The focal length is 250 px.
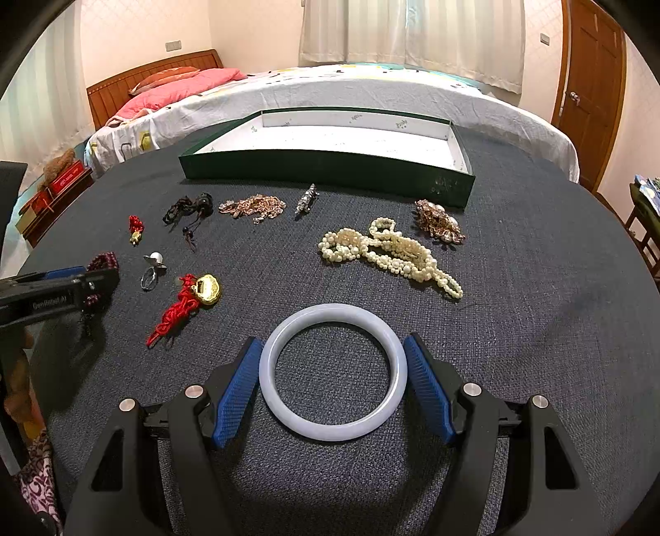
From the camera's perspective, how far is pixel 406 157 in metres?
0.27

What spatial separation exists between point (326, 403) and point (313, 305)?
56 mm

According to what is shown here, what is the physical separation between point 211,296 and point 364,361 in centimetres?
9.7

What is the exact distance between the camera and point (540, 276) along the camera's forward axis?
0.15m

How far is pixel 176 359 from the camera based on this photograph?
0.390 ft

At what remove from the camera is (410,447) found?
8.8cm

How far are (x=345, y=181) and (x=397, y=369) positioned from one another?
0.560ft

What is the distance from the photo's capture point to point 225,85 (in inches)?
37.86

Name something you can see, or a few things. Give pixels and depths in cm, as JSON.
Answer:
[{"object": "shallow rectangular box", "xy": [330, 171], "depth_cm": 21.4}, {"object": "small sparkly clip", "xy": [306, 199], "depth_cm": 19.9}, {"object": "bronze-toned cluster brooch", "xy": [439, 224], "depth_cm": 17.3}, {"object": "coarse dark woven cloth", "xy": [536, 288], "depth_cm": 13.9}, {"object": "shiny gold lock-shaped charm", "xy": [206, 288], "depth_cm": 14.3}]

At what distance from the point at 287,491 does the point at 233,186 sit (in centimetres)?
26.1

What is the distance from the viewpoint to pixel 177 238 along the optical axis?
0.626 feet

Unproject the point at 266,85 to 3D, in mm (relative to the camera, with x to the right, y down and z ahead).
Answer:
(-177, -504, 513)

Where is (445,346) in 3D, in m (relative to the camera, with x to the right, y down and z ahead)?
(0.059, 0.037, 0.120)

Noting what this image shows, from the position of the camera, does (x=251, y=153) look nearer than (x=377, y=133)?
Yes

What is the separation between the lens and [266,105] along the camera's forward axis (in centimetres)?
53.0

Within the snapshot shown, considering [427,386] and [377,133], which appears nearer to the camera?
[427,386]

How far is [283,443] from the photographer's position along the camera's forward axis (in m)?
0.09

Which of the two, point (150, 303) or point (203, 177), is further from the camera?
point (203, 177)
